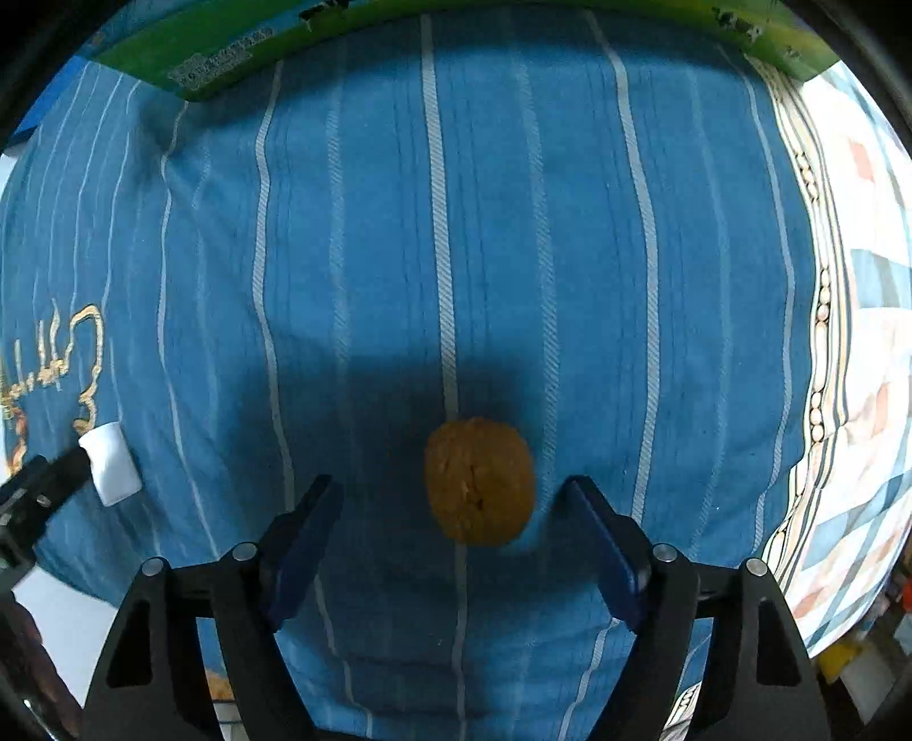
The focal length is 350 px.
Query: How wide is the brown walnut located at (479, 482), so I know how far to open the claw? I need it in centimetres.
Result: 2.9 centimetres
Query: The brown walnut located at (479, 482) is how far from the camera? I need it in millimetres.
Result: 83 millimetres
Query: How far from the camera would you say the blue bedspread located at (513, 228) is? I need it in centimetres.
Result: 9.5 centimetres
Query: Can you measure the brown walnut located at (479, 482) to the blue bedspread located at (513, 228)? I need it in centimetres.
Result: 7.2 centimetres
